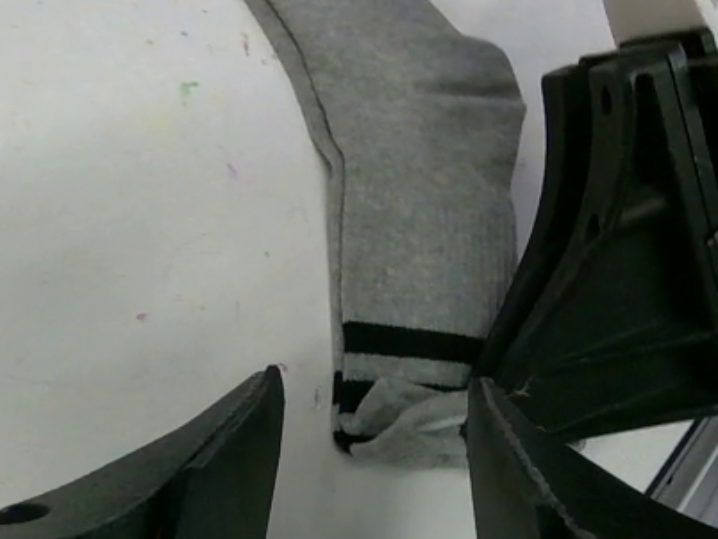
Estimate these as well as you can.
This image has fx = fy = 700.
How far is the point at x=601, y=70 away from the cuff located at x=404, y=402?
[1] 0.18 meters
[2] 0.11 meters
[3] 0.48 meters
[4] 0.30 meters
2
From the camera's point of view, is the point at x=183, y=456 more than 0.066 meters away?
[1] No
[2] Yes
2
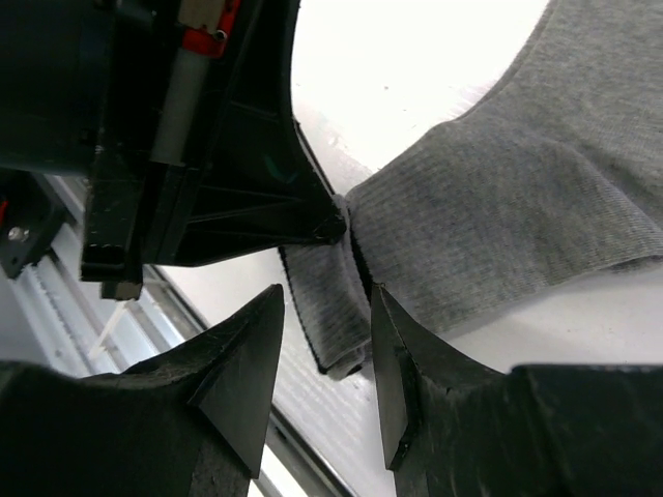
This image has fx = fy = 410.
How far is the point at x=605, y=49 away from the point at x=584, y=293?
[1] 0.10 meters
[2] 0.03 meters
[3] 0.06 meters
1
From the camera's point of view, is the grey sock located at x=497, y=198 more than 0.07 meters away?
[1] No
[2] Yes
2
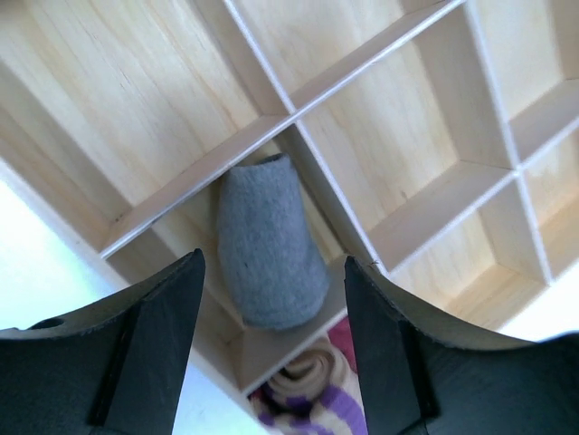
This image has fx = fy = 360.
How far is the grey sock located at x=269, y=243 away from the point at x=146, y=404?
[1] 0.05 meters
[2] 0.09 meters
2
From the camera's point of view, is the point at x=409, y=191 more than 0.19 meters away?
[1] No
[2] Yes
2
